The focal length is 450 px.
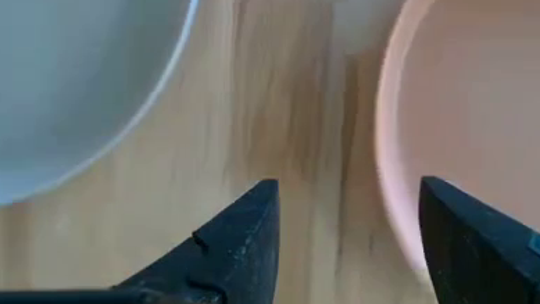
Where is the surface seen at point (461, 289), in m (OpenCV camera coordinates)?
(0.035, 0.025, 0.081)

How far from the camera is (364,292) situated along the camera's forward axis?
0.186 meters

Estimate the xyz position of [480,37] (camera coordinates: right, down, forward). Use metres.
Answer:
(0.083, -0.044, 0.167)

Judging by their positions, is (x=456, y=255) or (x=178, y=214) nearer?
(x=456, y=255)

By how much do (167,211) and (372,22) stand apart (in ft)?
0.359

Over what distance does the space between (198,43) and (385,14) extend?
0.239 feet

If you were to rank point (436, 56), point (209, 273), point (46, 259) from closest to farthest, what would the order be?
point (209, 273), point (436, 56), point (46, 259)

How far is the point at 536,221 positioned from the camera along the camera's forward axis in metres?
0.177

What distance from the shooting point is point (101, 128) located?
0.175 meters

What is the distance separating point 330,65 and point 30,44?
0.114 m

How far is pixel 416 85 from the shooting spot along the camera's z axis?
0.171 m

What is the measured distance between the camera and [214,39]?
0.565ft

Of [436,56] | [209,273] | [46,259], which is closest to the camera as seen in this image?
[209,273]

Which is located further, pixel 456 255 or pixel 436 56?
pixel 436 56

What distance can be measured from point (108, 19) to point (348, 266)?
0.135 m

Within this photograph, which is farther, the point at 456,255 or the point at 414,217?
the point at 414,217

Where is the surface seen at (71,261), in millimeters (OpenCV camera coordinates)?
(-78, 43, 189)

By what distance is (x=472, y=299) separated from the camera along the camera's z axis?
0.254 ft

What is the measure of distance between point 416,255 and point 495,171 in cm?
4.7

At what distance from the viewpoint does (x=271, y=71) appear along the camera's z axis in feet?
0.568

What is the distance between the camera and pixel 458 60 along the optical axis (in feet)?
0.553

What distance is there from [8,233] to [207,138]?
88 mm

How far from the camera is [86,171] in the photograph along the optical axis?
18.3 cm
